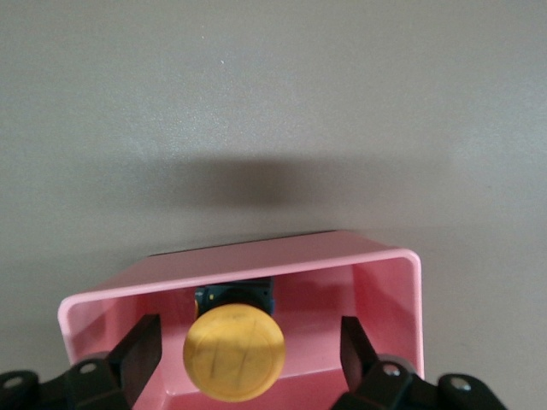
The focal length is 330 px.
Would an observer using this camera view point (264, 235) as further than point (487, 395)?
Yes

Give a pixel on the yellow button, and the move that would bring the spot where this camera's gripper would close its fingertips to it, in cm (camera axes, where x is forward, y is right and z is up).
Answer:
(232, 352), offset (-4.2, -0.5, 0.6)

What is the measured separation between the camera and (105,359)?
115 millimetres

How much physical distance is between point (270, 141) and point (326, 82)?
0.047 metres

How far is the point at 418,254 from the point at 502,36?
141 millimetres

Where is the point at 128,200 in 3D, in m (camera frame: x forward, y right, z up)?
(0.191, -0.085, 0.003)

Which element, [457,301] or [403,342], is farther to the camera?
[457,301]

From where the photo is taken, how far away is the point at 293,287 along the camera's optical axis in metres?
0.206

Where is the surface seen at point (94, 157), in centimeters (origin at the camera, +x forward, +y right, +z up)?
(18.5, -10.2, 2.8)

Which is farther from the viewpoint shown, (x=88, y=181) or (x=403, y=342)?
(x=88, y=181)

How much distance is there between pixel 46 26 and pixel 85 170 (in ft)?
0.253

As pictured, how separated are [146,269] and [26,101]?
115 mm

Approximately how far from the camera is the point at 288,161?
0.196 m

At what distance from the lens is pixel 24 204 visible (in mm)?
185

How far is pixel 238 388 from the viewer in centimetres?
12.3

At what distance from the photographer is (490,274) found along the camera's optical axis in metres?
0.220

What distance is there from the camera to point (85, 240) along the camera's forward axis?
0.629ft

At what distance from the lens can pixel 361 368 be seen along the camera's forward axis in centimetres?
11.6

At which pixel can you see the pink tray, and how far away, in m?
(257, 257), 0.155 m
